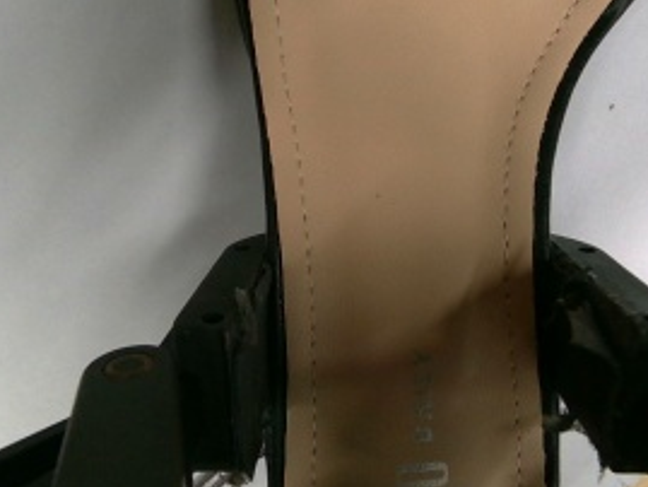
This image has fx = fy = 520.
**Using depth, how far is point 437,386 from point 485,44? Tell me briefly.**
roughly 5.7 cm

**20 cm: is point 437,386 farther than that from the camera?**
No

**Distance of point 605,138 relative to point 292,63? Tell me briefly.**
Straight line: 7.6 cm.

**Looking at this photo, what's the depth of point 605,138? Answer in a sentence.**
It's about 11.5 cm away.

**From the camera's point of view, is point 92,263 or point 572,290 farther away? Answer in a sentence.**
Point 92,263 is more distant.

